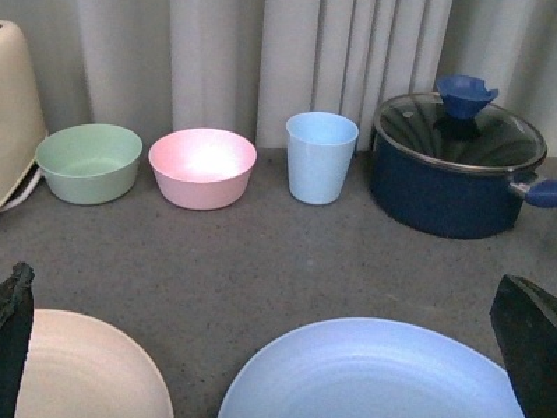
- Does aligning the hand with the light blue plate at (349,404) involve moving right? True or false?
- true
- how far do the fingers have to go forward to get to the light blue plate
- about 0.177 m
